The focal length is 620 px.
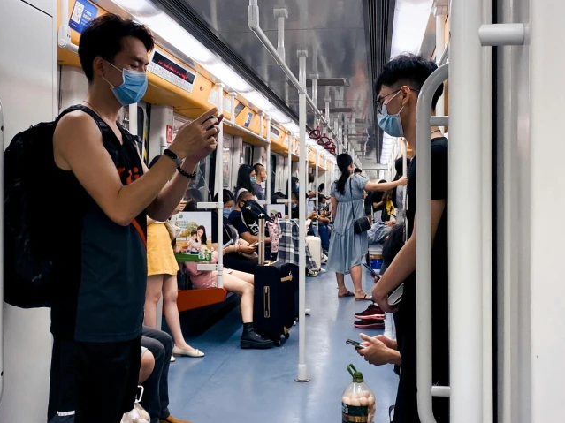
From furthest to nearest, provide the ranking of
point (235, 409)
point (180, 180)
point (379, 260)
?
1. point (379, 260)
2. point (235, 409)
3. point (180, 180)

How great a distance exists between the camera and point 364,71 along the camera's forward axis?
896 centimetres

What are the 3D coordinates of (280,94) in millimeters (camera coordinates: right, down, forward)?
(-33, -1999, 10550)

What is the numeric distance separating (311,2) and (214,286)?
2822mm

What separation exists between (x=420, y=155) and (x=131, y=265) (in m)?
0.91

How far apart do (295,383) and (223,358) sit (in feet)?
2.87

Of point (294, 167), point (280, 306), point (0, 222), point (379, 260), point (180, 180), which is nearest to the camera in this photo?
point (0, 222)

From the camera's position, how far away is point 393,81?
227 centimetres

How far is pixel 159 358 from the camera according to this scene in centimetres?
279

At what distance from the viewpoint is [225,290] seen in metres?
5.91

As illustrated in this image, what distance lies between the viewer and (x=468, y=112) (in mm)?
819

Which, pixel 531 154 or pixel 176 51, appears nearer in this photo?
pixel 531 154

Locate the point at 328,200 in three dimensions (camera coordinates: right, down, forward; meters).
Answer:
(1.18, -0.30, 16.06)

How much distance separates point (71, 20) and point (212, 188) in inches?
200

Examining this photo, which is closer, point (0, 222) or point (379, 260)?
point (0, 222)

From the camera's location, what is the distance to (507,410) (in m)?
0.91

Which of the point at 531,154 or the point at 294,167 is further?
the point at 294,167

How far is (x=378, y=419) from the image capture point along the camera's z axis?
12.6ft

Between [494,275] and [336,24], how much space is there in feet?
19.0

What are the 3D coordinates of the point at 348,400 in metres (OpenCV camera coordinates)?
(0.32, 0.90, 2.98)

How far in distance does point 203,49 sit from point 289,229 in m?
2.03

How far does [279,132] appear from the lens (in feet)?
40.6

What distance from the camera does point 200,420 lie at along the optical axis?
3701mm
